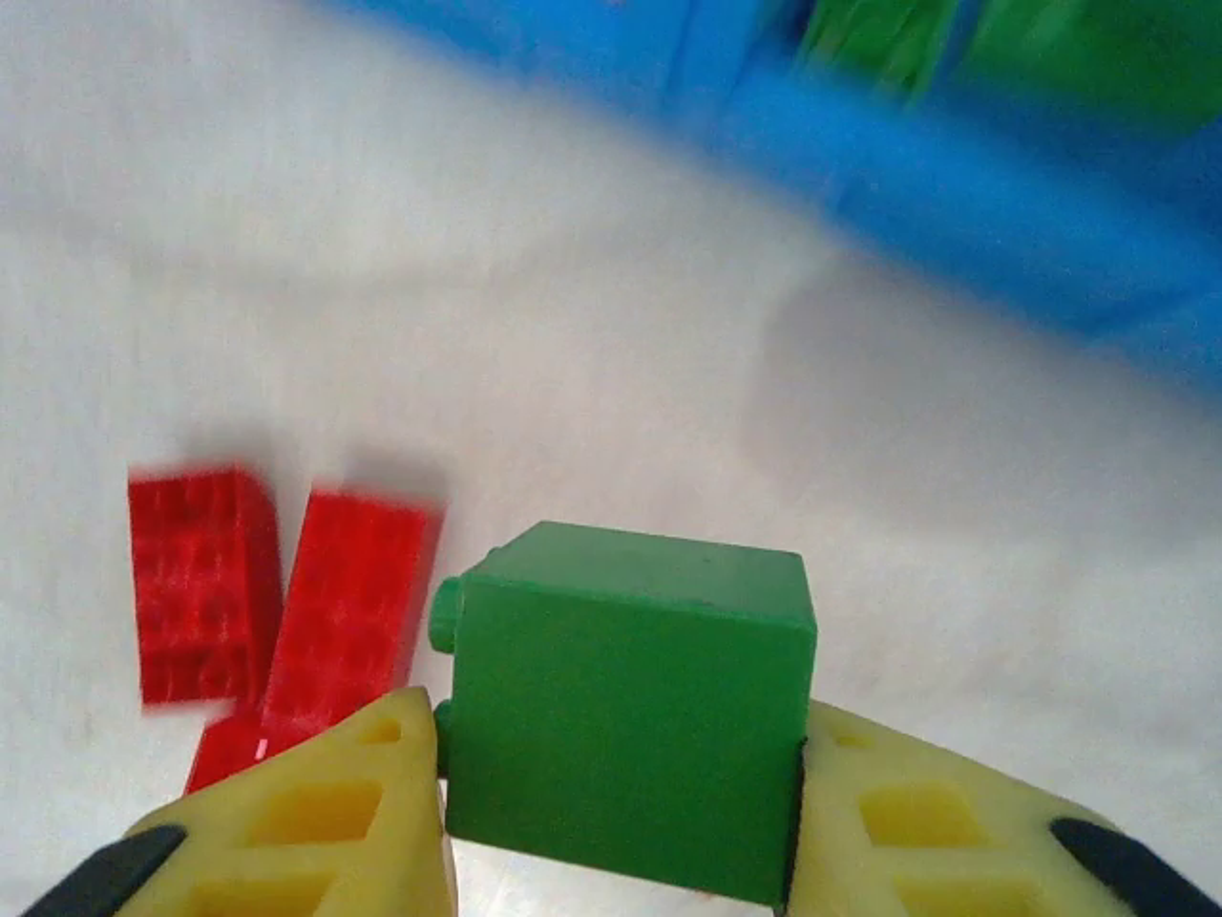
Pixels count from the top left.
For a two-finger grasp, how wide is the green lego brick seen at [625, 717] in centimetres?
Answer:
Best guess: 3.9 centimetres.
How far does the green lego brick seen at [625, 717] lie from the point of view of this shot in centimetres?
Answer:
I'd say 8.3 centimetres.
